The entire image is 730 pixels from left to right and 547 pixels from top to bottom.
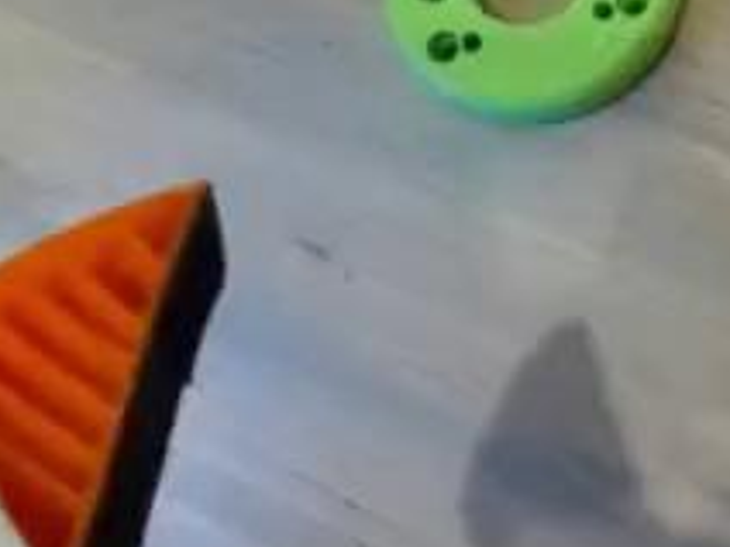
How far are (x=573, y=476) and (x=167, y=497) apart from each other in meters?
0.13

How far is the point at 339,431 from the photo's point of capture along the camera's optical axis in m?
0.39

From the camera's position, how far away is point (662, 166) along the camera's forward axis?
0.36 meters

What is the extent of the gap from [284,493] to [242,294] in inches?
2.45

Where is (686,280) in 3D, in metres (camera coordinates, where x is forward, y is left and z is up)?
(0.358, -0.093, -0.002)

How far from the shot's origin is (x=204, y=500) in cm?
40.0

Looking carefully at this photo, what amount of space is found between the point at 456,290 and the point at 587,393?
0.163ft

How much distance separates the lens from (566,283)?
37.0cm

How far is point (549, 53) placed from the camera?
1.175ft

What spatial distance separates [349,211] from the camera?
1.293 feet

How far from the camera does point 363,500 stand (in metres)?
0.38

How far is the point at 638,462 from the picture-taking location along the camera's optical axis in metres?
0.36

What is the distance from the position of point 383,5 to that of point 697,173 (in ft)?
0.37

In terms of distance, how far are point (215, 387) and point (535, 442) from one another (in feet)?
0.34

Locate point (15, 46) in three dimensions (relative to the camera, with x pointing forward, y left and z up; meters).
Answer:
(0.441, 0.119, 0.079)

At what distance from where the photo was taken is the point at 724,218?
35.6 cm

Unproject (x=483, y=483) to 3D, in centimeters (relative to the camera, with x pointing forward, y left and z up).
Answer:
(37.2, -3.5, -6.1)
